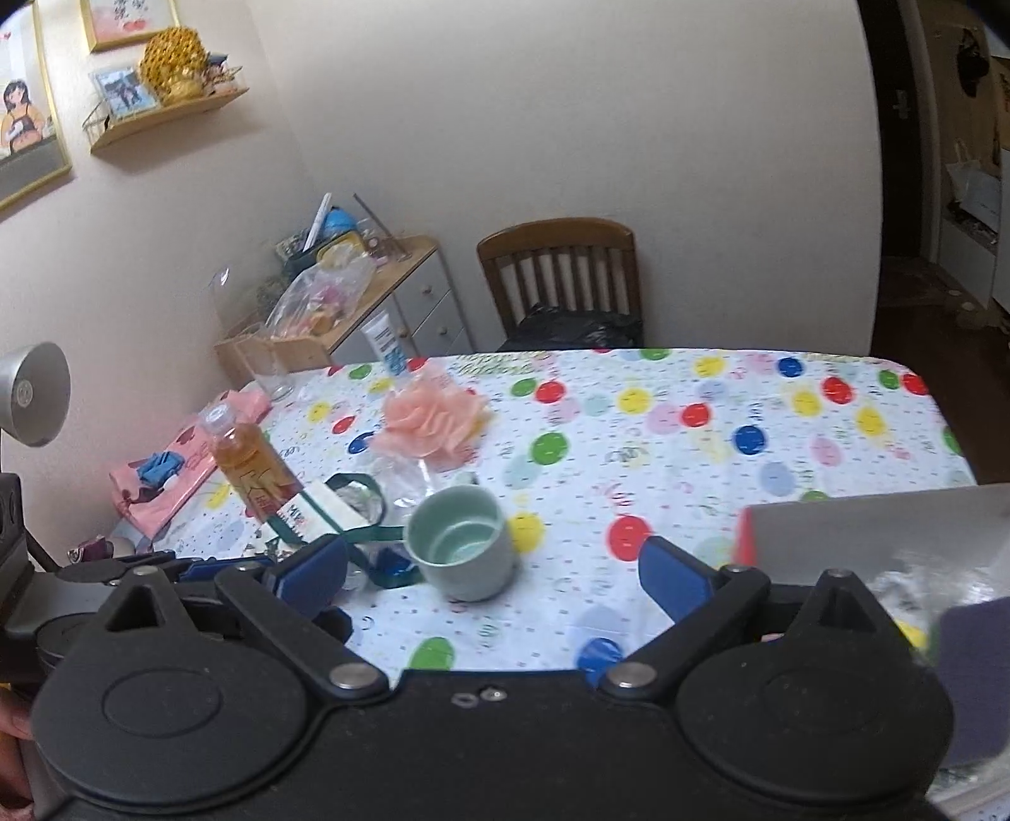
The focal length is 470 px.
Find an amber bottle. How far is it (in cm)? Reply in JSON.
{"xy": [253, 468], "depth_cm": 45.2}
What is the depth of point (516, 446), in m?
0.546
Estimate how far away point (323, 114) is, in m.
1.085
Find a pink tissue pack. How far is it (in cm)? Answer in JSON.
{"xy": [165, 474], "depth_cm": 71.1}
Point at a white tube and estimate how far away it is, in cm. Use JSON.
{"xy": [386, 345], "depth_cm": 68.1}
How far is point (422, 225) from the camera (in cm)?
127.8
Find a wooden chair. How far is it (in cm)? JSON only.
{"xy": [562, 272], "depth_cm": 125.1}
